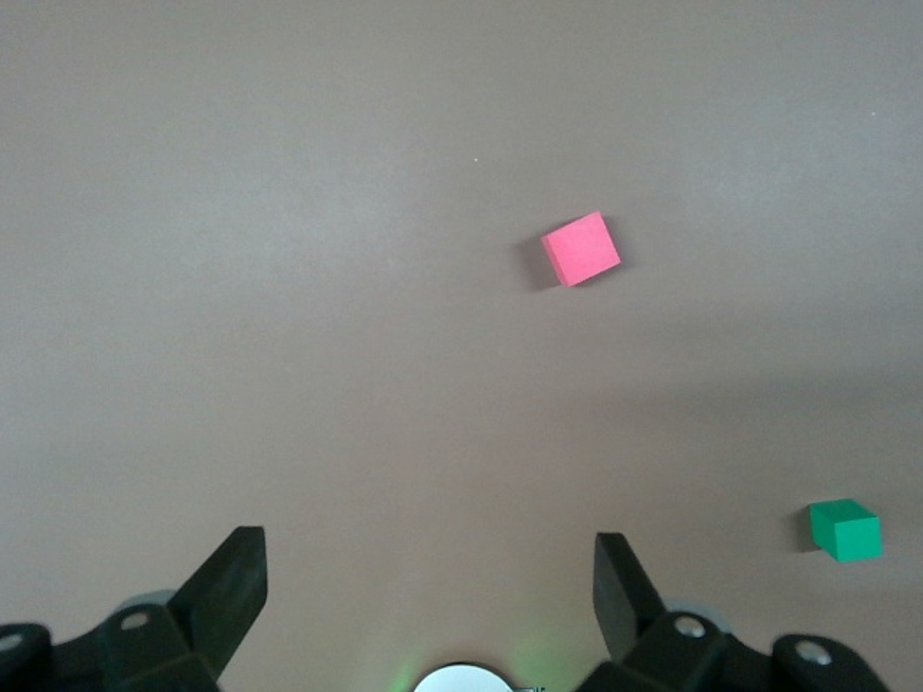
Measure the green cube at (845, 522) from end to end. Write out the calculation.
Actual size ≈ 6.9 cm
Opposite edges: (842, 499), (850, 559)
Apparent size = √((850 − 842)² + (559 − 499)²) = 61 px
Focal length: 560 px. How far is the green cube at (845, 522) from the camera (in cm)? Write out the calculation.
Distance from the camera = focal length × actual size / apparent size = 560 × 6.9 / 61 = 63.3 cm
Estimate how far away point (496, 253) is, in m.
0.645
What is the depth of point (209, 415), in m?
0.693
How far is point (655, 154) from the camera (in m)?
0.619
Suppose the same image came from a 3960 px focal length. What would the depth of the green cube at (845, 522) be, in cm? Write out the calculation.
Distance from the camera = focal length × actual size / apparent size = 3960 × 6.9 / 61 = 447.9 cm
